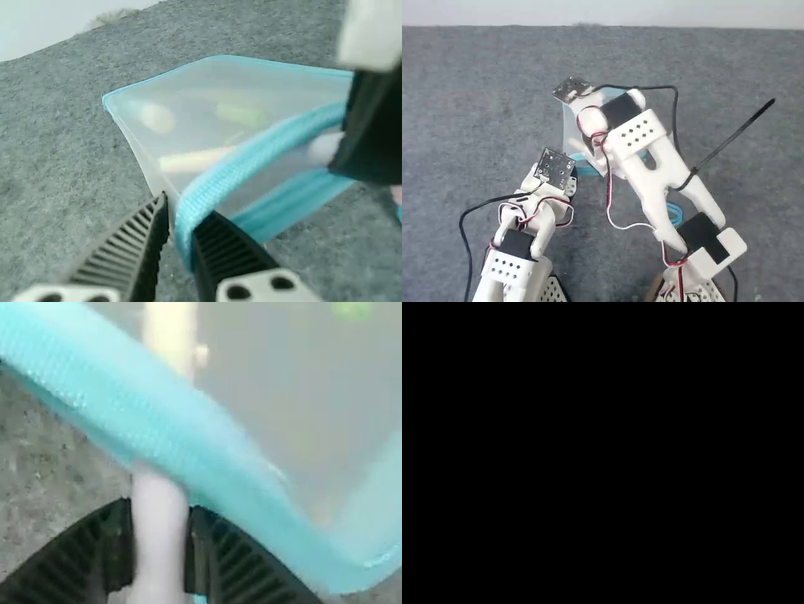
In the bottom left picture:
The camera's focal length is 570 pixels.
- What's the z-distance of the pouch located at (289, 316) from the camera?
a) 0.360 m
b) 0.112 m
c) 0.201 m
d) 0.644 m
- c)
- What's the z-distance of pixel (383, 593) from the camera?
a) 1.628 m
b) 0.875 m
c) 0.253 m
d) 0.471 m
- c)
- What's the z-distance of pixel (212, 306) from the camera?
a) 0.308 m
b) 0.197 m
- b)
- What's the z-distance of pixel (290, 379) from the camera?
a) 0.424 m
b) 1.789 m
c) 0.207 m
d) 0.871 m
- c)
